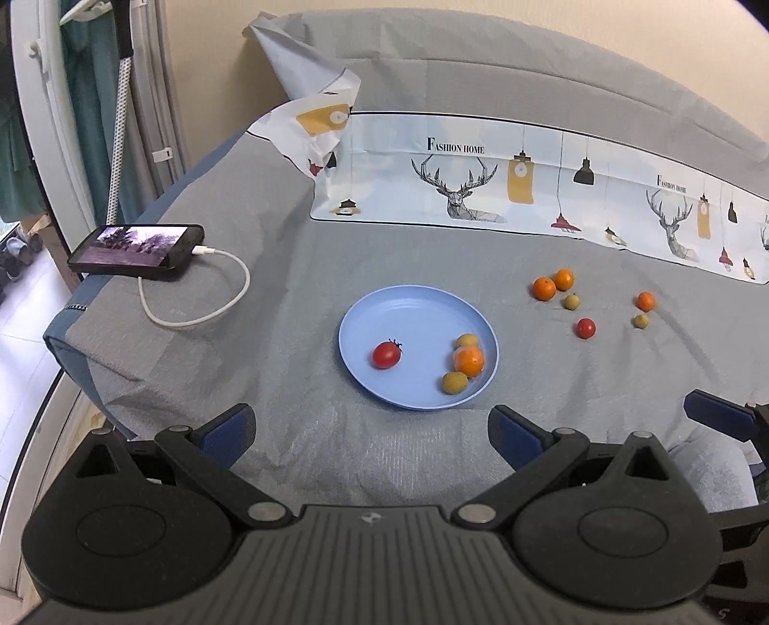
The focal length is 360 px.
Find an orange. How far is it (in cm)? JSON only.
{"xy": [468, 359], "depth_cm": 40.2}
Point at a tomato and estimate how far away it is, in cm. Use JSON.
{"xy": [385, 356], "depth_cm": 40.9}
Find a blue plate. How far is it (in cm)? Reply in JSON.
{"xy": [426, 319], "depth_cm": 47.2}
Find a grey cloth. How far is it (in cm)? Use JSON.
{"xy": [329, 443], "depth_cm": 34.9}
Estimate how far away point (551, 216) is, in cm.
70.5
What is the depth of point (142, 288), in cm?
27.2
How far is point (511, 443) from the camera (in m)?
0.117
